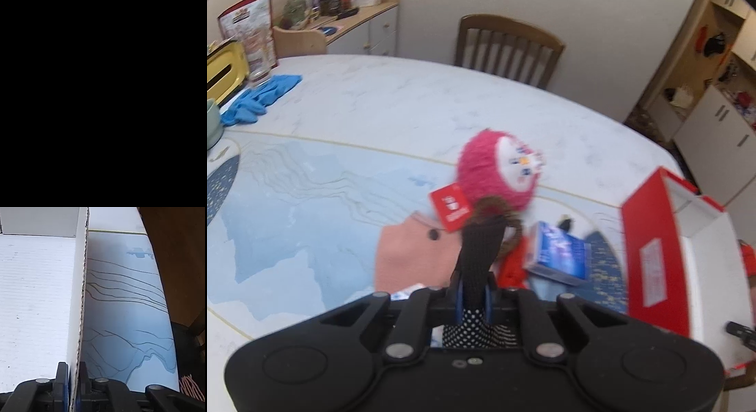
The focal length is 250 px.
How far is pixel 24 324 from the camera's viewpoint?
24.1 cm

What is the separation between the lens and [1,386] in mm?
205

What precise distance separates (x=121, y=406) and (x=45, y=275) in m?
0.22

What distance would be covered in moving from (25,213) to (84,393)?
25.1cm

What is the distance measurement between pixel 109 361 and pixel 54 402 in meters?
0.15

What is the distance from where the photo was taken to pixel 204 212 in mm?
1806

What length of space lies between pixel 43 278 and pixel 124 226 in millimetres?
152

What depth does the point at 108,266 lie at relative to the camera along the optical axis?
11.88 inches

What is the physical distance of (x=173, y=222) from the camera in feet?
5.33

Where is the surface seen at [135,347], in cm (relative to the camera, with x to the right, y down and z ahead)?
(3.4, 3.8, 25.0)

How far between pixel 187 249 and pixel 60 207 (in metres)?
1.37

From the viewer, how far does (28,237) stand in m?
0.30

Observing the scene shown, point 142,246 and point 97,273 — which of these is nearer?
point 97,273

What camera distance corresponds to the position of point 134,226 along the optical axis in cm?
35.4

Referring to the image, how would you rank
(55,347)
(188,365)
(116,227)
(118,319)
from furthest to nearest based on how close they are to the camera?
(188,365) → (116,227) → (118,319) → (55,347)

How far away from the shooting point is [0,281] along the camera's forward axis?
263mm

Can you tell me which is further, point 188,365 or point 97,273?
point 188,365

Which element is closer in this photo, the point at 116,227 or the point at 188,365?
the point at 116,227

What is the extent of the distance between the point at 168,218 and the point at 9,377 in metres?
1.69

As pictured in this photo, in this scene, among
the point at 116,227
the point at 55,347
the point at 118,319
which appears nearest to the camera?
the point at 55,347

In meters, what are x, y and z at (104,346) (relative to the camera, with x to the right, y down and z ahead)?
(0.002, 0.037, 0.244)

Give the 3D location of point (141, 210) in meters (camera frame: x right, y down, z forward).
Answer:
(0.288, -0.694, 1.646)

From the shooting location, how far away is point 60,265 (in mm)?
287
